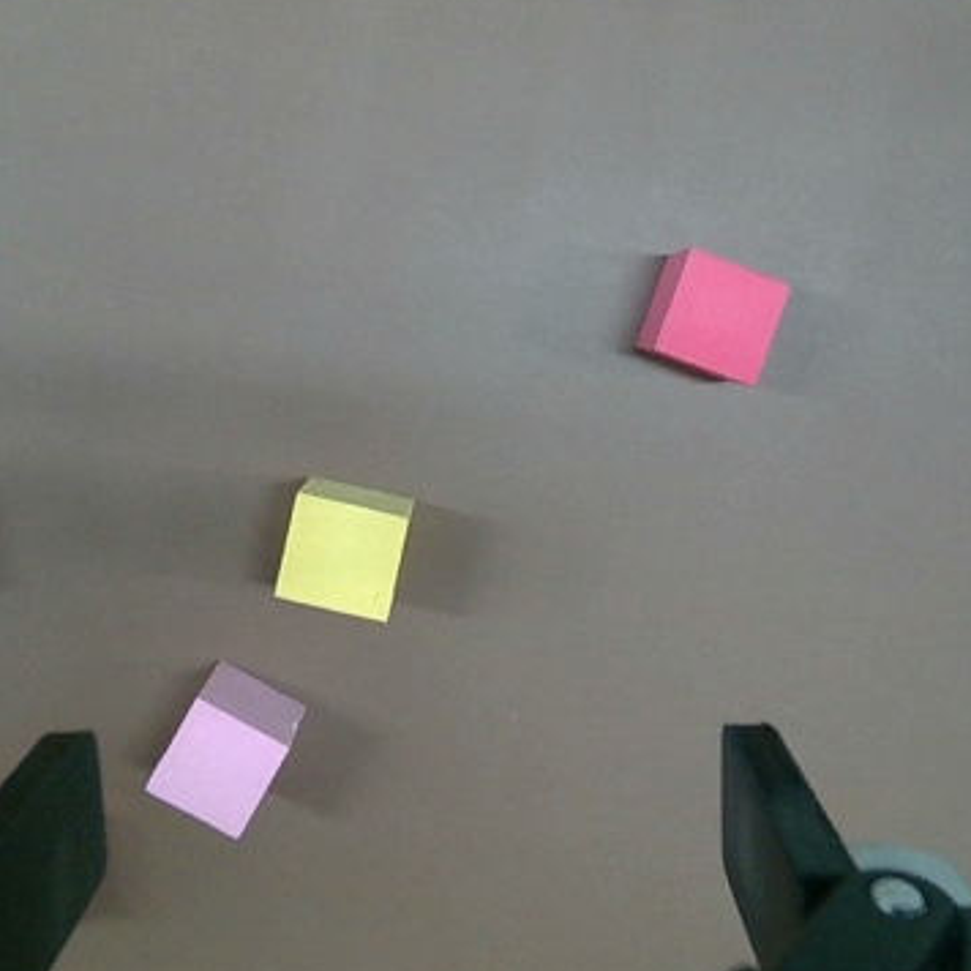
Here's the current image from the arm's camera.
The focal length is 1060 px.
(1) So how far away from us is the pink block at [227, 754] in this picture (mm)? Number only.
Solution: 574
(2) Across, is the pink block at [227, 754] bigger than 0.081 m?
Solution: No.
